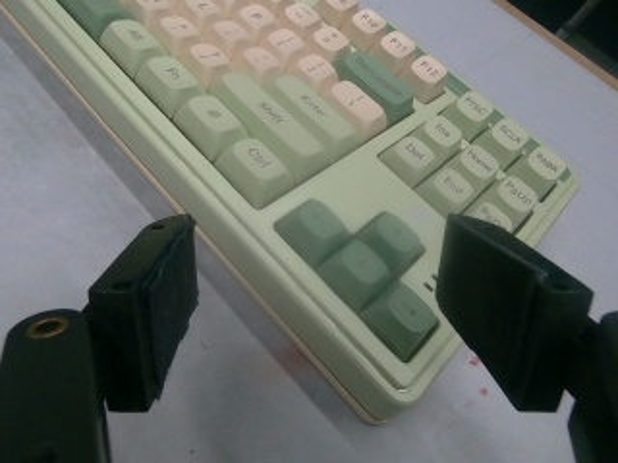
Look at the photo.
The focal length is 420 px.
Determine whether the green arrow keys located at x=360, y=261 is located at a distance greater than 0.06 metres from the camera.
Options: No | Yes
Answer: Yes
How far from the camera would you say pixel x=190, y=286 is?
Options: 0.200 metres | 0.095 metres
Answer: 0.095 metres
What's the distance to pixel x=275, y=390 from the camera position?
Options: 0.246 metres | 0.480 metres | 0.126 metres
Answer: 0.126 metres
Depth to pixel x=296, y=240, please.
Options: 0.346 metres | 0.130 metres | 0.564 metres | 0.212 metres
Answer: 0.130 metres
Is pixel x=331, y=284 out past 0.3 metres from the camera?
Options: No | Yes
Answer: No
